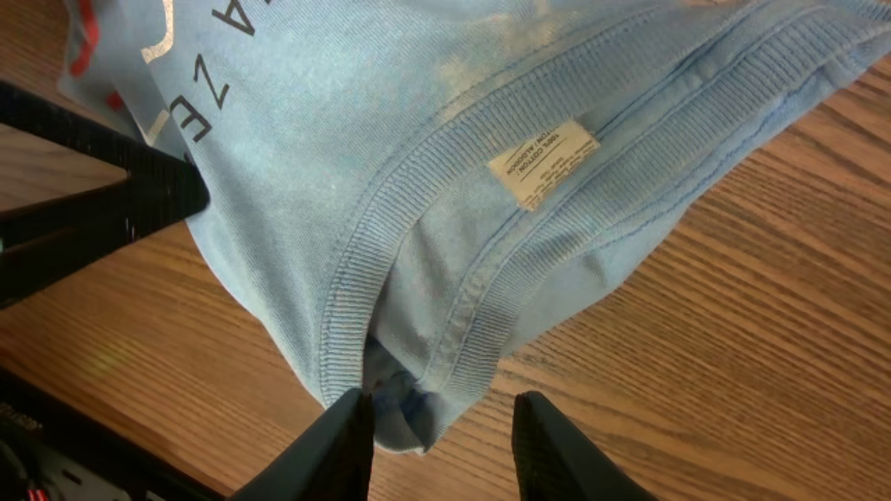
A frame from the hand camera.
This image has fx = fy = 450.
Along whichever side is longest, how long is the small white tag at (536, 164)?
Answer:
2.6 cm
Quick check: width of the small white tag at (536, 164)?
Answer:
1.5 cm
